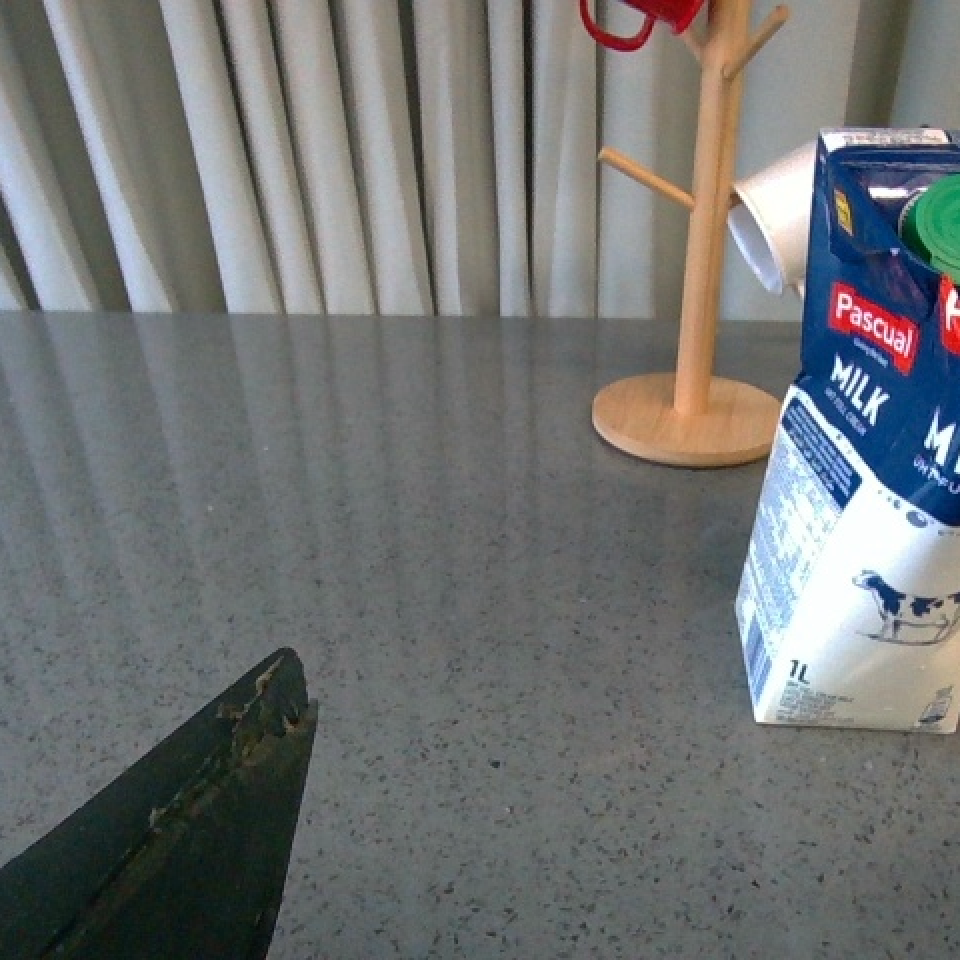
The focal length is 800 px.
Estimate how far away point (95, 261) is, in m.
0.72
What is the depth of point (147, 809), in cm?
7.0
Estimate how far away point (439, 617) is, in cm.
35.1
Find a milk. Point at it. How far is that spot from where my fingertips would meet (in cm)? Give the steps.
Where the fingertips would meet: pixel (626, 660), depth ≈ 10.2 cm
Milk: pixel (907, 429), depth ≈ 22.6 cm
Ahead = object depth - fingertip depth = 22.6 - 10.2 = 12.4 cm
Right of the fingertips ≈ 9.1 cm
Down from the fingertips ≈ -3.9 cm
Straight-line distance = √(ahead² + right² + down²) = √(12.4² + 9.1² + (-3.9)²) = 15.9 cm
